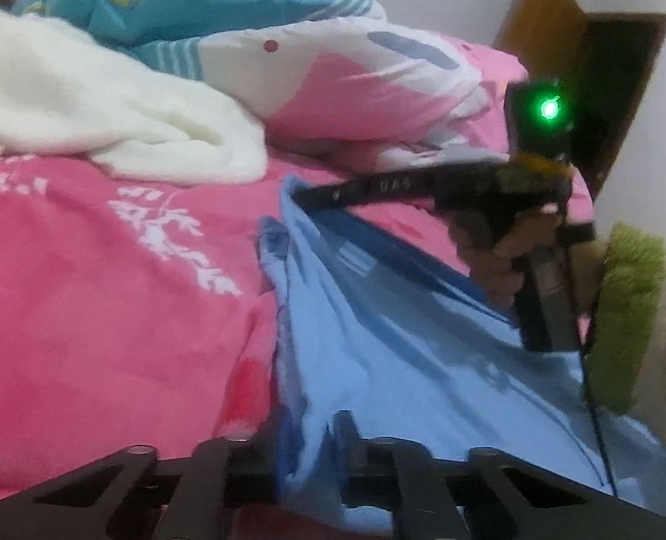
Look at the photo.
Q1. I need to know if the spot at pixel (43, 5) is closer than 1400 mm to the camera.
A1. yes

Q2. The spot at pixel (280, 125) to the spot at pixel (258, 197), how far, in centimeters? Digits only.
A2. 30.7

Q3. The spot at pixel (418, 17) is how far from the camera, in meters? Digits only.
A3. 2.432

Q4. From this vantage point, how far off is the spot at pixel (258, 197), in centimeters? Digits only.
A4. 44.8

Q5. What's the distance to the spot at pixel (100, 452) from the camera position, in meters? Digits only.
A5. 0.124

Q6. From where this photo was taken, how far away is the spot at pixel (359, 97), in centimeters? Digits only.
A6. 68.7

